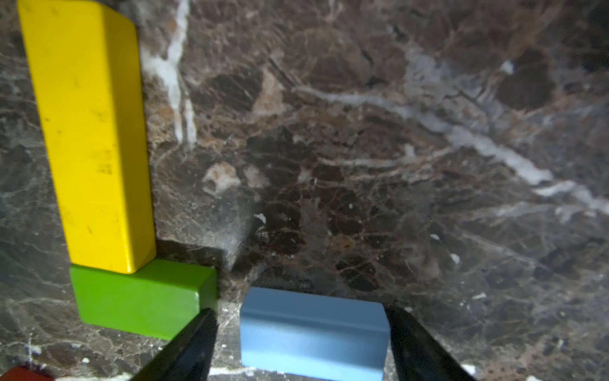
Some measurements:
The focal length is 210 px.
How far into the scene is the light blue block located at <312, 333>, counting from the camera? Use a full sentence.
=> In this image, the depth of the light blue block located at <312, 333> is roughly 7.9 centimeters.
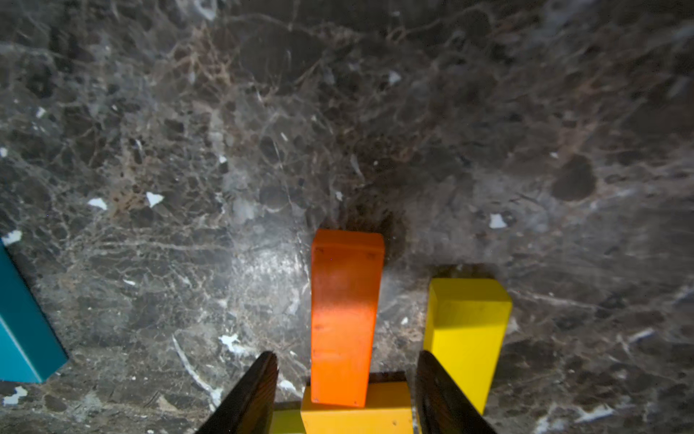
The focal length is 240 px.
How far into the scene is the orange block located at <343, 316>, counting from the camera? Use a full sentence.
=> In this image, the depth of the orange block located at <343, 316> is roughly 10.7 centimeters.
